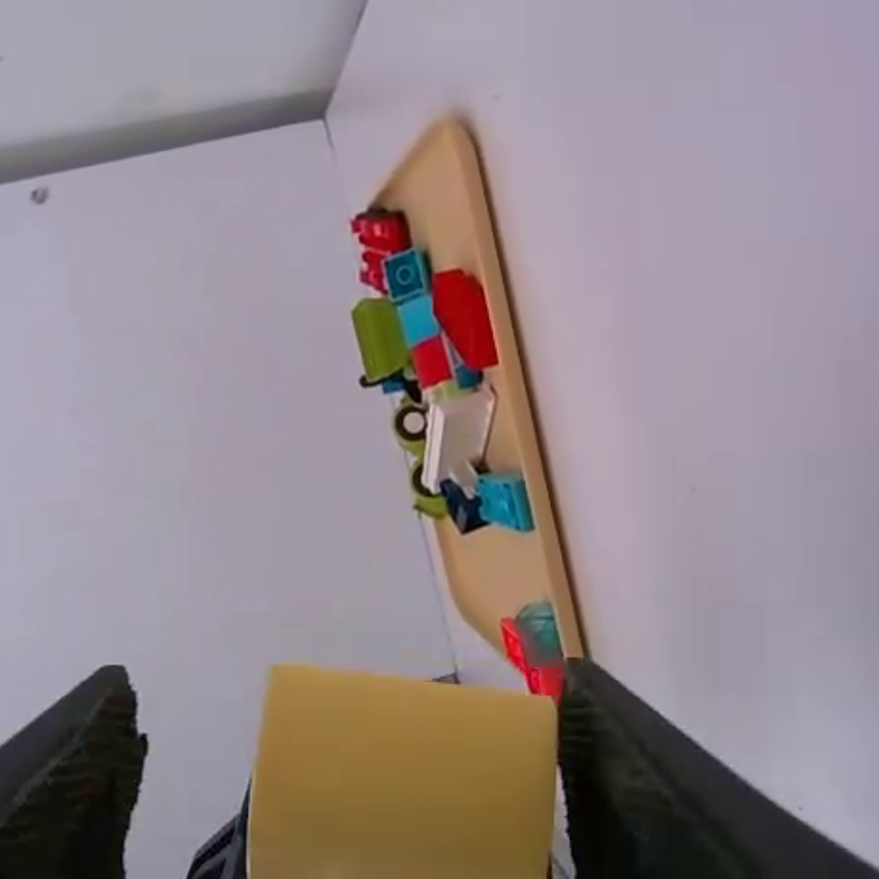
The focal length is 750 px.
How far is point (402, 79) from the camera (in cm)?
52.3
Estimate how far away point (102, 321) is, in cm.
77.2
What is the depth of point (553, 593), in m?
0.44
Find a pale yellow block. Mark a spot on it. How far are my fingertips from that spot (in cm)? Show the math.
Where the fingertips would meet: pixel (348, 703), depth ≈ 9.5 cm
Pale yellow block: pixel (388, 778), depth ≈ 8.2 cm
Forward = object depth - fingertip depth = 8.2 - 9.5 = -1.3 cm
Right of the fingertips ≈ 0.4 cm
Down from the fingertips ≈ 0.4 cm
Total distance = √(forward² + right² + down²) = √((-1.3)² + 0.4² + 0.4²) = 1.4 cm
